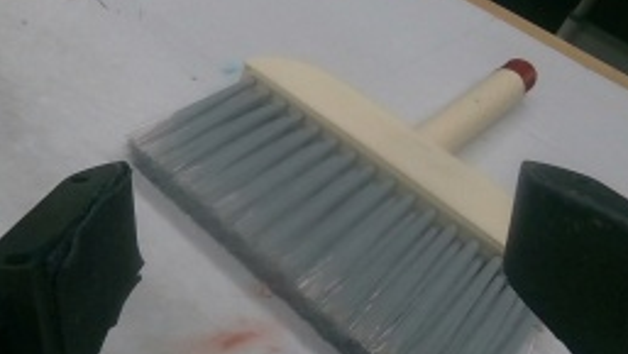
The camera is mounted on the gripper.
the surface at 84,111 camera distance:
212 millimeters
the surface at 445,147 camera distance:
245 millimeters
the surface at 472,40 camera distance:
393 millimeters
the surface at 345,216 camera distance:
192 millimeters
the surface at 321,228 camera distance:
185 millimeters
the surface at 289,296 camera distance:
170 millimeters
